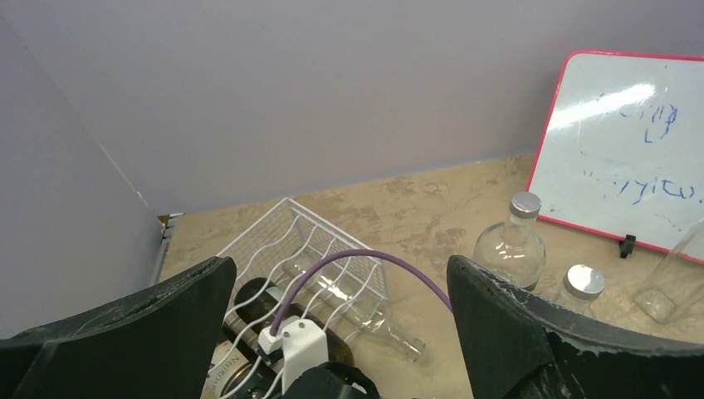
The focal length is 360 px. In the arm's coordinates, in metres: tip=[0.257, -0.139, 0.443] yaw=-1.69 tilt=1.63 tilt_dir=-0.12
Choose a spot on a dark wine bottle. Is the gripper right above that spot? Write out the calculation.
Dark wine bottle: at (255, 309)
Spot straight below the gripper: below the image
Error right in the image ≈ -0.183 m
Error up in the image ≈ 0.180 m
Image right, in the arm's axes = (cos(yaw), sin(yaw)) = (cos(-1.69), sin(-1.69)) = (-0.119, -0.993)
Image up, in the arm's axes = (-sin(yaw), cos(yaw)) = (0.993, -0.119)
Move = error right × image right + error up × image up = -0.183 × (-0.119, -0.993) + 0.180 × (0.993, -0.119) = (0.201, 0.160) m
New position = tip + move = (0.257, -0.139) + (0.201, 0.160) = (0.458, 0.021) m
Length of the move = √(0.201² + 0.160²) = 0.257 m
Lined up (within 0.02 m)? 0.257 ≥ 0.02, so no
